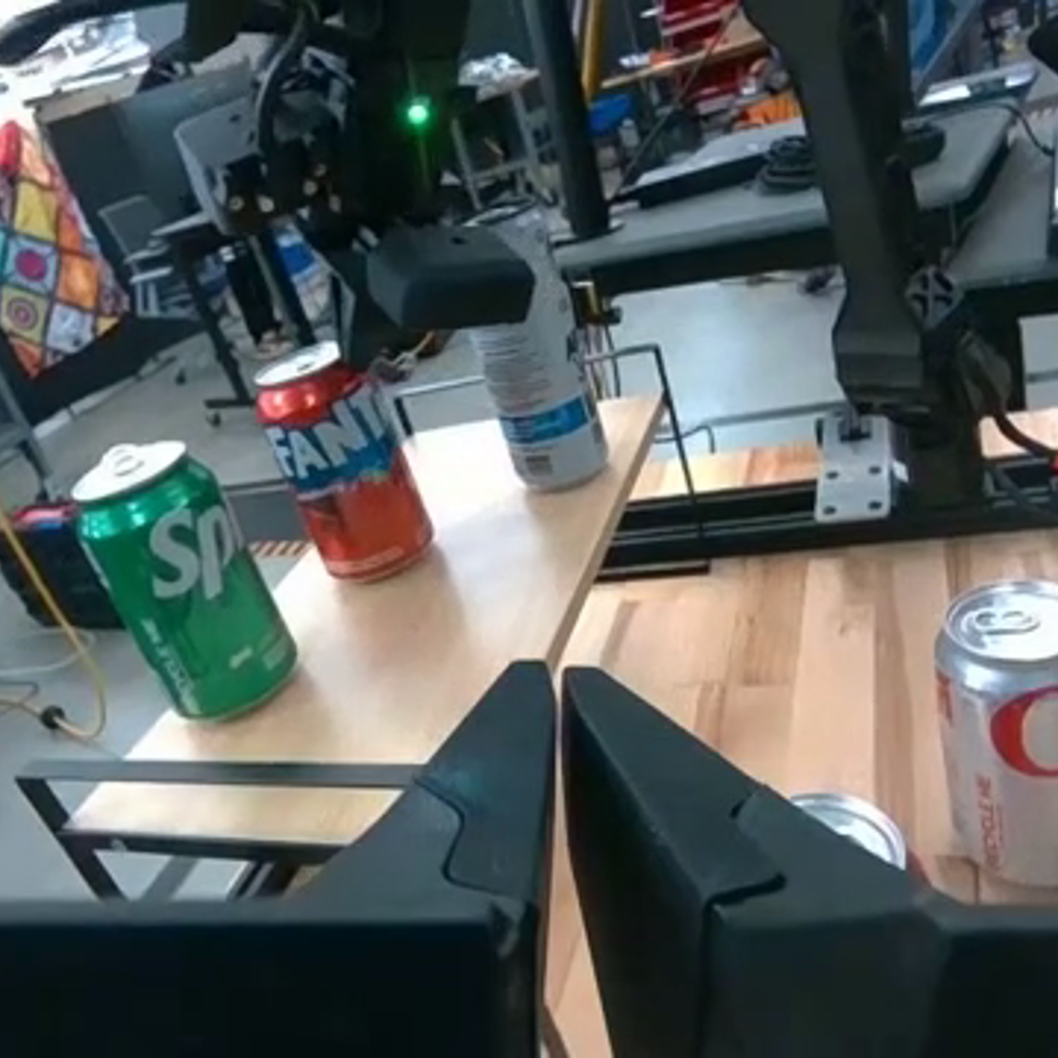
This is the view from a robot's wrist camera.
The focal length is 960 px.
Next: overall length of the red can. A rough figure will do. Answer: 5 in
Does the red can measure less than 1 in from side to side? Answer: Nope
